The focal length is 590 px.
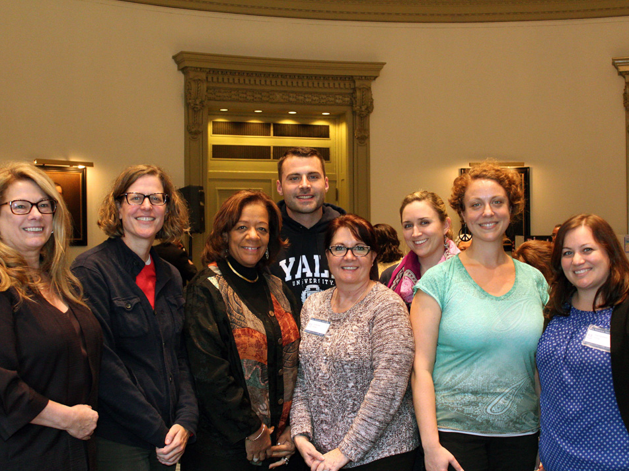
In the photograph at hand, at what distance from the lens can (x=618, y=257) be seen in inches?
78.3

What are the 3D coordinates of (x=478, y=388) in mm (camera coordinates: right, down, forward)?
(581, 541, 2083)

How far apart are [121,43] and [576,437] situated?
7.01 metres

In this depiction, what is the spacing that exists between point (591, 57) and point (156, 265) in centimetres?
772

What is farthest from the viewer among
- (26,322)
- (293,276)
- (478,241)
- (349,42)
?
(349,42)

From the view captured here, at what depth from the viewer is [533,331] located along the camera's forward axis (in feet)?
6.97

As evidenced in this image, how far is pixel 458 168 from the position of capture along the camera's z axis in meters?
8.27

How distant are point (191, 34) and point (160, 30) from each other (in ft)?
1.24

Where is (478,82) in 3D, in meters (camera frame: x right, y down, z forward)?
(2.29, -2.14, 8.23)

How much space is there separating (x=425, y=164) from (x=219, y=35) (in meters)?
3.24

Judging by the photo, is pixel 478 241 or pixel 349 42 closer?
pixel 478 241

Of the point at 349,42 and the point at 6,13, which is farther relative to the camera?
the point at 349,42

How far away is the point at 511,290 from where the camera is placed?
7.19ft

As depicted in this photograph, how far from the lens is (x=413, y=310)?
2233 millimetres

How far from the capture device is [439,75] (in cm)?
822

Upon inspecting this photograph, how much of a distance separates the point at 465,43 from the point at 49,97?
5.47 meters

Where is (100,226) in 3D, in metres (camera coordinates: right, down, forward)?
(-0.85, -0.04, 2.36)

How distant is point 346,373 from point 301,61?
6294 mm

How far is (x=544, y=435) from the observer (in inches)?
82.4

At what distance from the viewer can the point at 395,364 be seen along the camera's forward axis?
210 centimetres

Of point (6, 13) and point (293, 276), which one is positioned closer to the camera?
point (293, 276)

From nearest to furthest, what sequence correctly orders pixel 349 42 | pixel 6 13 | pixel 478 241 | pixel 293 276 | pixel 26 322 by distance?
1. pixel 26 322
2. pixel 478 241
3. pixel 293 276
4. pixel 6 13
5. pixel 349 42

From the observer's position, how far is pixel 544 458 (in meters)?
2.08
